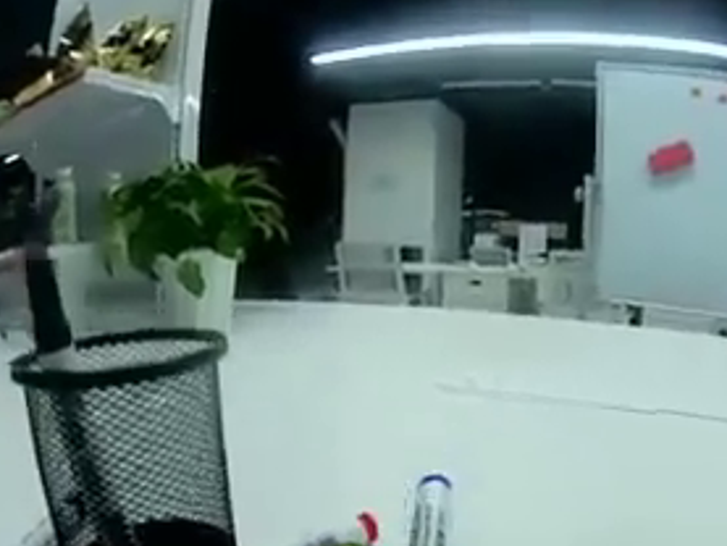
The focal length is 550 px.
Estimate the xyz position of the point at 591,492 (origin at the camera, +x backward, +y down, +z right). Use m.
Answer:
(-0.278, 0.122, 0.131)

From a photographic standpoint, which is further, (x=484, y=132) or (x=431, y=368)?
(x=484, y=132)

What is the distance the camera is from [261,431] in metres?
0.394

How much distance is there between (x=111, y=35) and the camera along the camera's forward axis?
1108mm

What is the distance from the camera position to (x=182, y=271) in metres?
0.923

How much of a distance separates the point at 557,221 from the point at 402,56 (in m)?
2.176

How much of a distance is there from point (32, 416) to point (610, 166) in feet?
4.194

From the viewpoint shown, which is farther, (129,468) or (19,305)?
(19,305)

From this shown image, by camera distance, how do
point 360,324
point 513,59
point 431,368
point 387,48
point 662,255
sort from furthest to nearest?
point 513,59 > point 387,48 > point 662,255 > point 360,324 > point 431,368

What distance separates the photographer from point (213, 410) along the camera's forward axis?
0.195 m

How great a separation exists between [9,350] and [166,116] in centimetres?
67.8

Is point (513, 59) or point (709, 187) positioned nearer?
point (709, 187)

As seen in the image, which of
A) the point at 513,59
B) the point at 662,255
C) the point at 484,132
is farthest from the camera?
the point at 484,132

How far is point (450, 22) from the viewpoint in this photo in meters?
3.680

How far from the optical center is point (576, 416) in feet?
1.382

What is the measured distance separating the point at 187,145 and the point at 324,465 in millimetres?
1142

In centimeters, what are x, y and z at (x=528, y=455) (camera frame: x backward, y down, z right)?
(-33.8, 11.8, 10.9)

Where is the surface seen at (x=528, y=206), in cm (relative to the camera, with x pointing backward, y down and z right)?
(-534.4, -71.1, 161.3)

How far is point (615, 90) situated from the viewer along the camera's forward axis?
118.6cm

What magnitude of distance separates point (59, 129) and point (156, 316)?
0.680 metres

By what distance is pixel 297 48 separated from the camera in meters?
4.273

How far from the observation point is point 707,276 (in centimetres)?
108.6

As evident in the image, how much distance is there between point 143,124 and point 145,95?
0.132 meters
